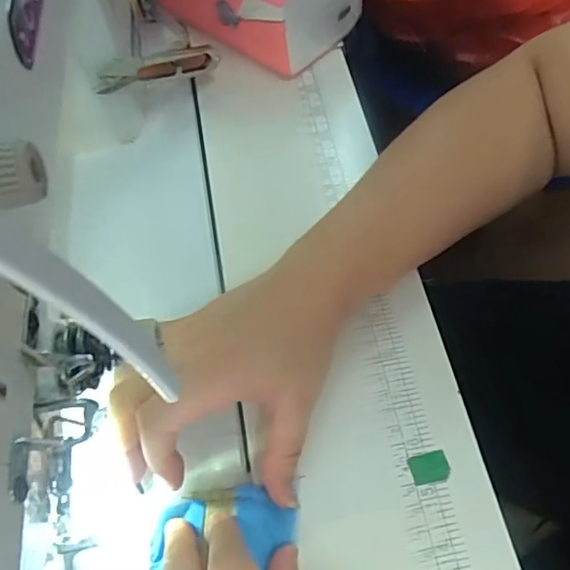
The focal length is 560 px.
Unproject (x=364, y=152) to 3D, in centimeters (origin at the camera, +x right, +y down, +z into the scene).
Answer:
(5.7, -9.3, 39.3)

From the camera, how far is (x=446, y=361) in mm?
309

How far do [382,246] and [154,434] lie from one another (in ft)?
0.498

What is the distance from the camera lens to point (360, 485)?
0.279m

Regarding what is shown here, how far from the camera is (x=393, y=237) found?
12.07 inches

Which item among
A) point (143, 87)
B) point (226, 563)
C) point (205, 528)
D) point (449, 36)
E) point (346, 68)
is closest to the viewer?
point (226, 563)

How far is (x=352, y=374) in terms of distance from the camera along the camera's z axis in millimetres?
310

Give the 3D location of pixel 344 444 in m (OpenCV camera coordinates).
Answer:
(0.031, 0.083, 0.289)

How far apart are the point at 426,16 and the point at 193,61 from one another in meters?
0.210

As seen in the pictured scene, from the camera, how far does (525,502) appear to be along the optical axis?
0.434 meters

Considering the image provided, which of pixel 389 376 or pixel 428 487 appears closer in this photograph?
pixel 428 487

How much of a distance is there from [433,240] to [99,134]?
24.2cm

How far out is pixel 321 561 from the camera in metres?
0.261

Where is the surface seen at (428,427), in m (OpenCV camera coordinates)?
(0.076, 0.076, 0.292)

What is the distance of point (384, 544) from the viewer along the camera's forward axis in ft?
0.868

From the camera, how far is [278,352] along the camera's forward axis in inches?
10.79

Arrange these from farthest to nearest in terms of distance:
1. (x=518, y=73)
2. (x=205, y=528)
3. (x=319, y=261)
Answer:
(x=518, y=73) > (x=319, y=261) > (x=205, y=528)

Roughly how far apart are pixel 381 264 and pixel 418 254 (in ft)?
0.092

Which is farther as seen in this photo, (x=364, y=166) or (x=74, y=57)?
(x=364, y=166)

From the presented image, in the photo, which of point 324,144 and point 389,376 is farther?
point 324,144

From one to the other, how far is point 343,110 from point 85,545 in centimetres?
32.6

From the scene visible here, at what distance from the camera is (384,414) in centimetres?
29.7

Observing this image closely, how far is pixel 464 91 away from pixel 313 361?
0.672ft
